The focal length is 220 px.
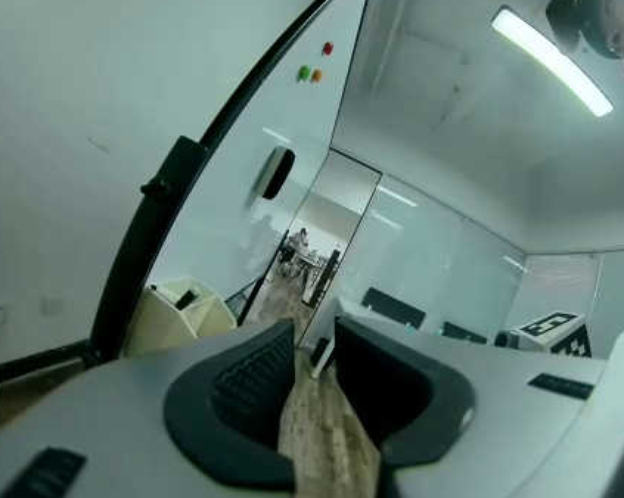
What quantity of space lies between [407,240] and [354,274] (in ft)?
2.389

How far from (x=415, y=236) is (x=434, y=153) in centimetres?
109.7

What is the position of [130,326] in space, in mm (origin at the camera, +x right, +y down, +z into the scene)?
(-223, 104, 231)

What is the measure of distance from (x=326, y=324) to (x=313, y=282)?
983mm

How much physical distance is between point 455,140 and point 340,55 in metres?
2.805

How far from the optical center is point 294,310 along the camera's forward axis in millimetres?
3434

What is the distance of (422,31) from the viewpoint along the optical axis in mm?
1420

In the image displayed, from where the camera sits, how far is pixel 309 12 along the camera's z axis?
212 mm

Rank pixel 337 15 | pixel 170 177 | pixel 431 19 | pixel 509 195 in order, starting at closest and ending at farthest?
1. pixel 170 177
2. pixel 337 15
3. pixel 431 19
4. pixel 509 195

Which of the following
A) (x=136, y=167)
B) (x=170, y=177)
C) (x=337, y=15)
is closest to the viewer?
(x=170, y=177)

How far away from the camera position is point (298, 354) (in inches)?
95.27

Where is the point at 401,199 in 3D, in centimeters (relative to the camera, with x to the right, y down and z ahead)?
(106.8, -56.7, 247.3)

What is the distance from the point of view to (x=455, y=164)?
2.393 metres

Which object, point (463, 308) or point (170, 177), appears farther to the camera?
point (463, 308)

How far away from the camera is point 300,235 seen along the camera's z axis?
303.8cm

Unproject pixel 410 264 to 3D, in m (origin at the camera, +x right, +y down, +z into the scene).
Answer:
(1.126, 0.196, 2.444)

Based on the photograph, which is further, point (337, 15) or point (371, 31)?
point (371, 31)

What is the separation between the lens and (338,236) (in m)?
2.836

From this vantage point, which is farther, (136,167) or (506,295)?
(506,295)

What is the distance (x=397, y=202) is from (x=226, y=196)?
8.067ft

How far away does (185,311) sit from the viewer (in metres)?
0.254

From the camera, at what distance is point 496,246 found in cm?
235.4

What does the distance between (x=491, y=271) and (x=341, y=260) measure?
1911 millimetres
